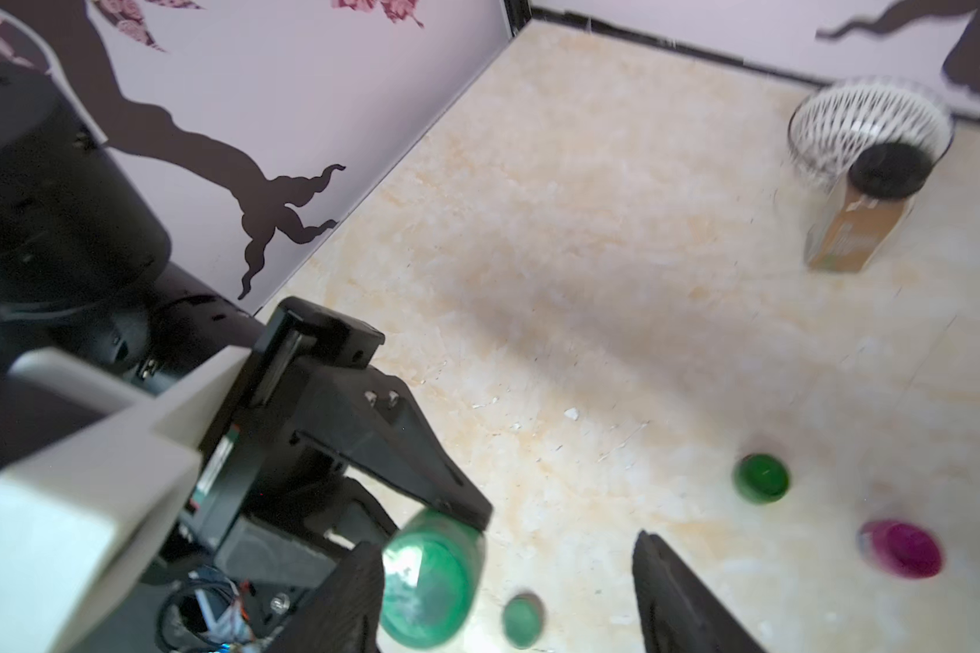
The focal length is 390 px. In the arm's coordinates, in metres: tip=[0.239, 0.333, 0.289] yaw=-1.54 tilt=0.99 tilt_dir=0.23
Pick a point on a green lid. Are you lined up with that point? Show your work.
Green lid: pixel (761, 479)
Going straight down, the gripper lands at: (599, 564)
Error right in the picture: about 0.127 m
Error up in the picture: about 0.053 m
Picture right, in the arm's axes = (cos(yaw), sin(yaw)) = (cos(-1.54), sin(-1.54)) = (0.031, -1.000)
Picture up, in the arm's axes = (-sin(yaw), cos(yaw)) = (1.000, 0.031)
Move = error right * picture right + error up * picture up = 0.127 * (0.031, -1.000) + 0.053 * (1.000, 0.031) = (0.057, -0.125) m
Goal = tip + move = (0.239, 0.333) + (0.057, -0.125) = (0.296, 0.208) m
Distance to move = sqrt(0.057^2 + (-0.125)^2) = 0.137 m
Lined up (within 0.02 m)? 0.137 >= 0.02, so no
